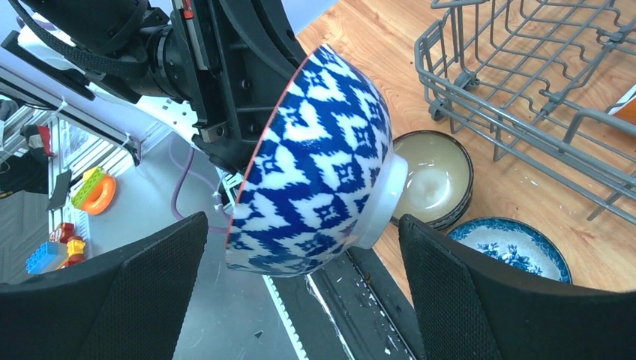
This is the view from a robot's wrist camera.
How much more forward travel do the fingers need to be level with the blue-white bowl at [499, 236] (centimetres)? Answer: Approx. 9.1 cm.
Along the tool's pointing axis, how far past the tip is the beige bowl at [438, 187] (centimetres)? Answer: 16.1 cm ahead.
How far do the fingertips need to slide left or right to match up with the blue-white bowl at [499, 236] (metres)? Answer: For the blue-white bowl at [499, 236]: 0.201 m to the right.
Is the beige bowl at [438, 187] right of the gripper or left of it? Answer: The answer is right.
